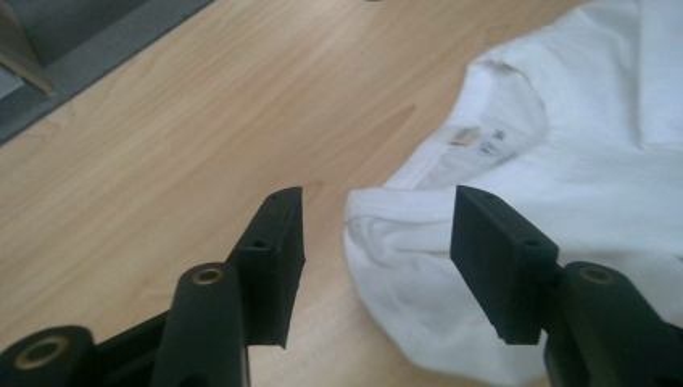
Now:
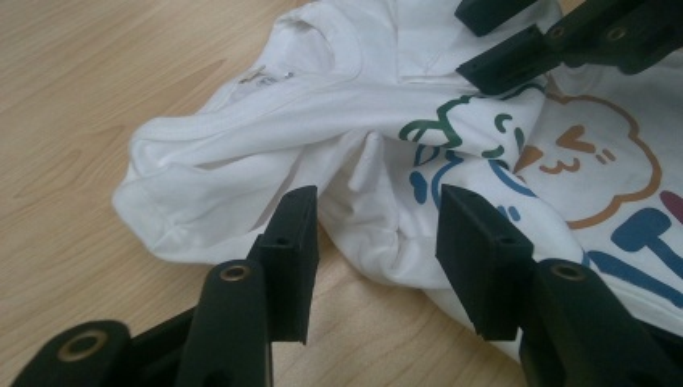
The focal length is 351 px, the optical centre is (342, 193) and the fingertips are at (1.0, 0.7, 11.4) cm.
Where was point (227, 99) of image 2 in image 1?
[437, 161]
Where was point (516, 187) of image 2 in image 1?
out of view
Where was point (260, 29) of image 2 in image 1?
[448, 68]
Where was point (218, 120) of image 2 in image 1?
[449, 201]
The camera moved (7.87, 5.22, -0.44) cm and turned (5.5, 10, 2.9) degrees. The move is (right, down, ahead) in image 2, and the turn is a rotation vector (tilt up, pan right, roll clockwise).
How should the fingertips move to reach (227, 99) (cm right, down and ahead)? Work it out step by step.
Match in image 1: (437, 161)
Lens distortion: small
Without the rotation = (437, 161) rotated by (-5.5, -10, -2.9) degrees = (372, 192)
Shift in x = 372 − 227 = 145 px
Pixels from centre = 372 − 342 = 30 px
Depth = (focal length × move right − pixels from centre × move ahead) ÷ shift = (351 × 7.87 − 30 × (-0.44)) ÷ 145 = (2762.37 − (-13.2)) ÷ 145 = 2775.57 ÷ 145 = 19.1 cm
Right of the camera = (x − centre x) × depth ÷ focal length = (227 − 342) × 19.1 ÷ 351 = -6.3 cm
Down from the camera = (y − centre y) × depth ÷ focal length = (99 − 193) × 19.1 ÷ 351 = -5.1 cm
From the fingertips = (right, down, depth) − fingertips = (-6.3, -5.1, 19.1) − (1.0, 0.7, 11.4) = (-7.3, -5.8, 7.7) cm
Between the fingers? no
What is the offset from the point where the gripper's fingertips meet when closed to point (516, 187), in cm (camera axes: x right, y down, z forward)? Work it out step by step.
Match in image 1: out of view, so can't triangulate
Estimated depth ≈ 11.2 cm
Right of the camera = (x − centre x) × depth ÷ focal length = (516 − 342) × 11.2 ÷ 351 = 5.6 cm
Down from the camera = (y − centre y) × depth ÷ focal length = (187 − 193) × 11.2 ÷ 351 = -0.2 cm
From the fingertips = (right, down, depth) − fingertips = (5.6, -0.2, 11.2) − (1.0, 0.7, 11.4) = (4.6, -0.9, -0.2) cm
Between the fingers? maybe
